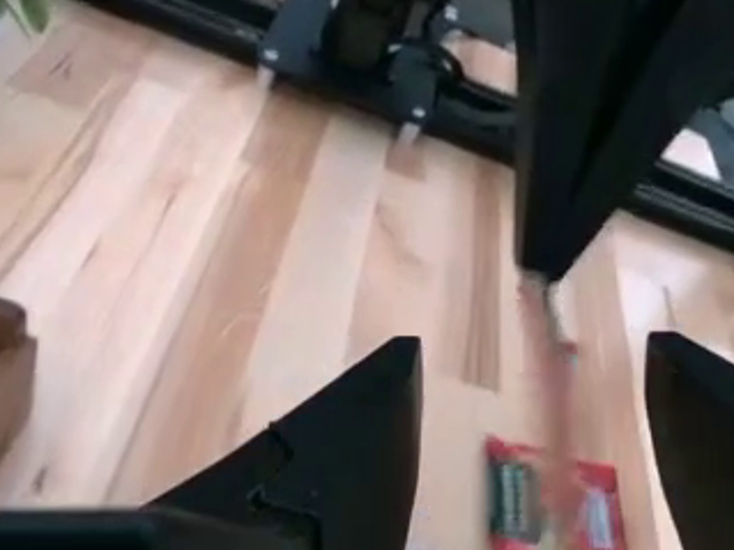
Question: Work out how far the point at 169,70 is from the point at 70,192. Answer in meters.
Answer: 0.134m

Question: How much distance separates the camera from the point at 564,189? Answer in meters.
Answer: 0.132m

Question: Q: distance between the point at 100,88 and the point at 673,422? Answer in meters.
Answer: 0.442m

